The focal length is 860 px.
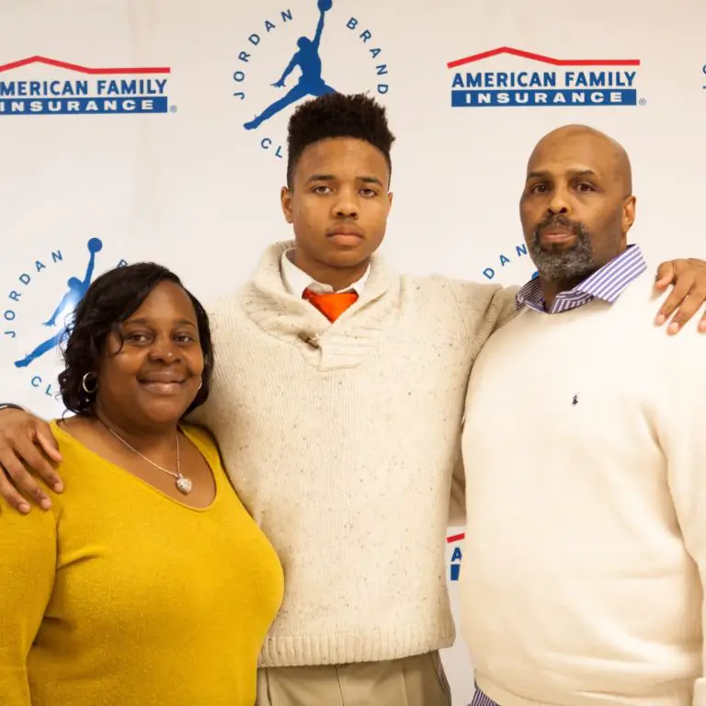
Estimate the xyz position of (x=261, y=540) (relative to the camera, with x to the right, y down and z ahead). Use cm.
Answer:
(-15, 30, 137)

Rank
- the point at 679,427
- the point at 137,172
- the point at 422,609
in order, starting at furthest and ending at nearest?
the point at 137,172 > the point at 422,609 > the point at 679,427

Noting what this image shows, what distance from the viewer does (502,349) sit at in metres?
1.45

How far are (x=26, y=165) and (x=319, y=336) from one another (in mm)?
1299

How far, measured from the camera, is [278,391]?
1.42 metres

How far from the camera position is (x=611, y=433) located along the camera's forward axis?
125 centimetres

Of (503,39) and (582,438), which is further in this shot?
(503,39)

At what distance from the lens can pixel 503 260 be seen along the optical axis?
2318mm

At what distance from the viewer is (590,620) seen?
124cm

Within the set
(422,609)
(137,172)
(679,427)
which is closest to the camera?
(679,427)

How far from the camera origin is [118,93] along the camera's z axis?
2312mm

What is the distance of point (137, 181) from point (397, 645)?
1460 mm

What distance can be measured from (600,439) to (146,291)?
72 centimetres

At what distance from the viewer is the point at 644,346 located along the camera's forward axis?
1.26 m

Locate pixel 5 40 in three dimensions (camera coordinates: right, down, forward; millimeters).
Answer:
(-936, -840, 2314)

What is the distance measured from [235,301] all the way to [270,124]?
3.14 feet

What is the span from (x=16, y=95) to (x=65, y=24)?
23 centimetres

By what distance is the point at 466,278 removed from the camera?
7.59ft

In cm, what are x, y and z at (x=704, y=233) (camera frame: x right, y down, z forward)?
(94, -32, 231)

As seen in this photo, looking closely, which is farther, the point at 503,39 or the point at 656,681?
the point at 503,39

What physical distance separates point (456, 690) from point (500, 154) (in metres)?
1.44

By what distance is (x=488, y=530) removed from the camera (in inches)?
52.9
